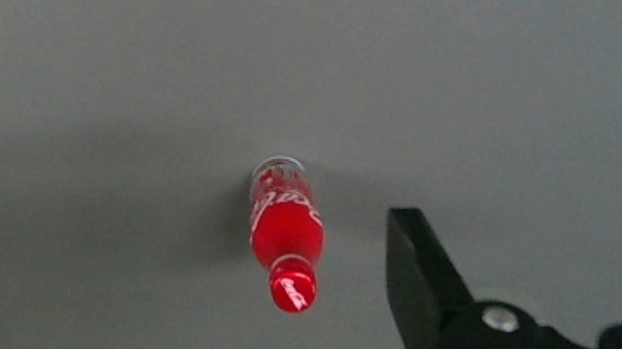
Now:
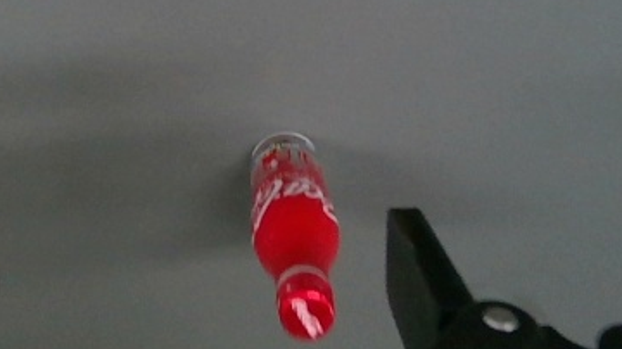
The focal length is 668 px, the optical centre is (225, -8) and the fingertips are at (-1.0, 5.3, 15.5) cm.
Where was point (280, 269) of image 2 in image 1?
[273, 258]
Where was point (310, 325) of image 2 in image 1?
[296, 299]
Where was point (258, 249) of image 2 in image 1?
[255, 246]
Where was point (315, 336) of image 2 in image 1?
[300, 308]
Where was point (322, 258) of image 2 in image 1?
[308, 250]
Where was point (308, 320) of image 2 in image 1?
[295, 295]
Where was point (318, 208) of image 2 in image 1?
[305, 212]
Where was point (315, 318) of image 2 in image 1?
[300, 294]
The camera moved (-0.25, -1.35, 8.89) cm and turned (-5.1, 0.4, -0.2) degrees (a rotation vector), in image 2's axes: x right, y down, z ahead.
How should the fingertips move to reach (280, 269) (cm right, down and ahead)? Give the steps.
Match in image 1: (273, 258)
Lens distortion: small
With the camera's turn undone = (273, 258) rotated by (5.1, -0.4, 0.2) degrees = (266, 191)
Shift in y = 191 - 269 = -78 px
Pixels from centre = 191 - (-8) = 199 px
Depth = (focal length × move down - pixels from centre × move ahead) / shift = (668 × (-1.35) - 199 × 8.89) / (-78) = (-901.8 - 1769.11) / (-78) = -2670.91 / (-78) = 34.2 cm
Right of the camera = (x - centre x) × depth / focal length = (280 - 225) × 34.2 / 668 = 2.8 cm
Down from the camera = (y - centre y) × depth / focal length = (269 - (-8)) × 34.2 / 668 = 14.2 cm
Offset = (right, down, depth) - fingertips = (2.8, 14.2, 34.2) - (-1.0, 5.3, 15.5) = (3.8, 8.9, 18.7) cm
If I closed now, would that point be between the fingertips? no
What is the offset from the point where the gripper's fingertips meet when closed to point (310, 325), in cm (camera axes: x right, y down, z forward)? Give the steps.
Match in image 1: (296, 299)
Lens distortion: small
With the camera's turn undone = (296, 299) rotated by (5.1, -0.4, 0.2) degrees = (288, 230)
Shift in y = 230 - 325 = -95 px
Pixels from centre = 230 - (-8) = 238 px
Depth = (focal length × move down - pixels from centre × move ahead) / shift = (668 × (-1.35) - 238 × 8.89) / (-95) = (-901.8 - 2115.82) / (-95) = -3017.62 / (-95) = 31.8 cm
Right of the camera ≈ 4.0 cm
Down from the camera ≈ 16.0 cm
Offset = (right, down, depth) - fingertips = (4.0, 16.0, 31.8) - (-1.0, 5.3, 15.5) = (5.0, 10.7, 16.3) cm
If I closed now, would that point be between the fingertips? no
